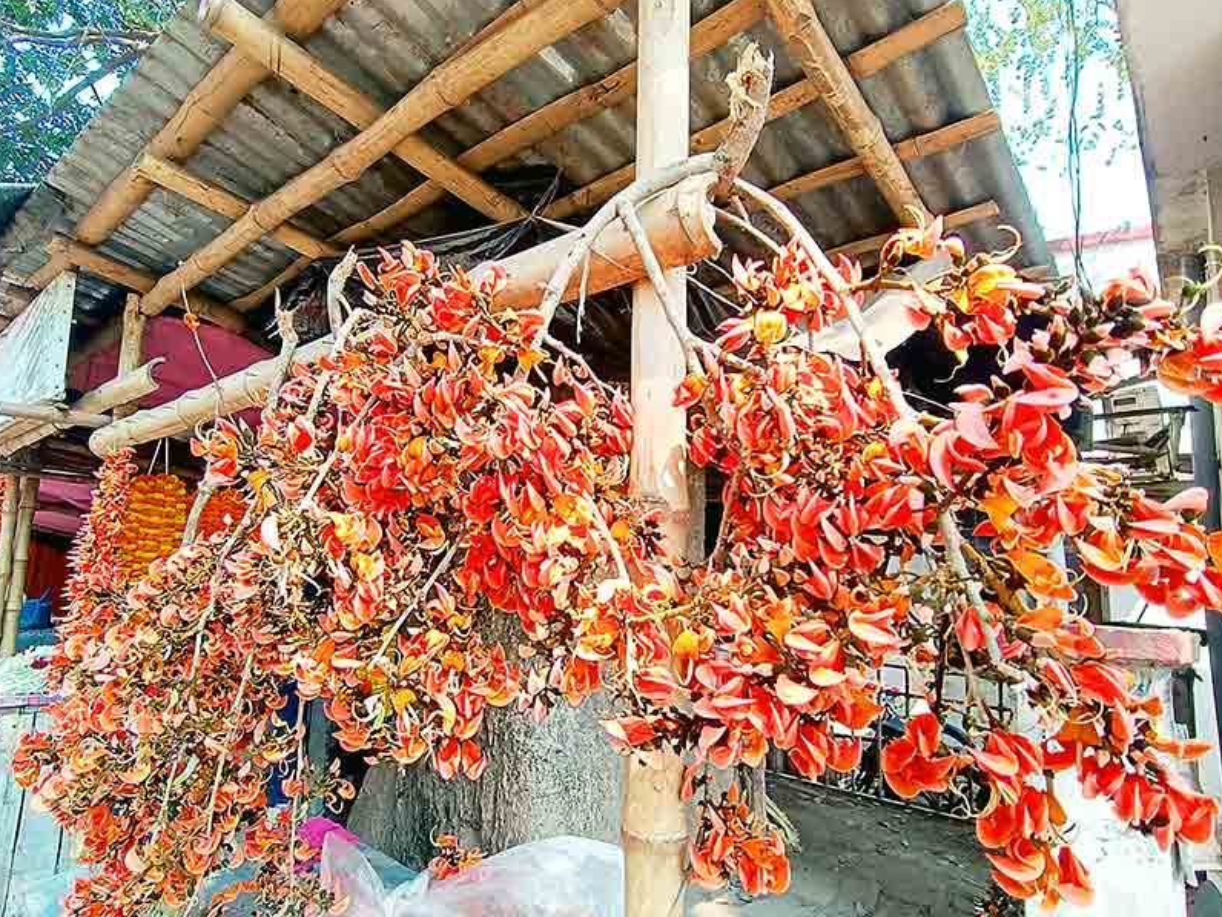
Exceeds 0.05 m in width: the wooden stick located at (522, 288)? Yep
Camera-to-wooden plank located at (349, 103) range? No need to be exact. Roughly 2.2 m
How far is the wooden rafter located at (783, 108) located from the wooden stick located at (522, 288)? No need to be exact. Roughly 0.9 m
